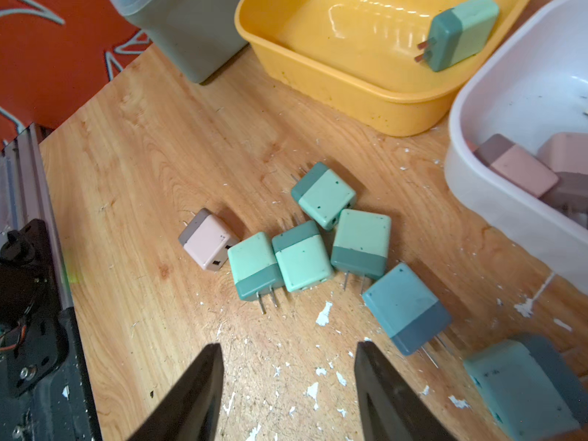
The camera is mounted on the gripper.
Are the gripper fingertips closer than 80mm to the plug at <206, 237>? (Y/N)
N
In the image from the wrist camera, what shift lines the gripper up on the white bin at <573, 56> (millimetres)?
right by 224mm, then up by 105mm
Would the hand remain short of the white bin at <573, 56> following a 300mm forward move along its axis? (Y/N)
N
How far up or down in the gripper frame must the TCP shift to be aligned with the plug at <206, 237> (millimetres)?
down by 35mm
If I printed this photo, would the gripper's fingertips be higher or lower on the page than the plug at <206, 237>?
lower
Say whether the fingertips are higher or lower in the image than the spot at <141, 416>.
higher
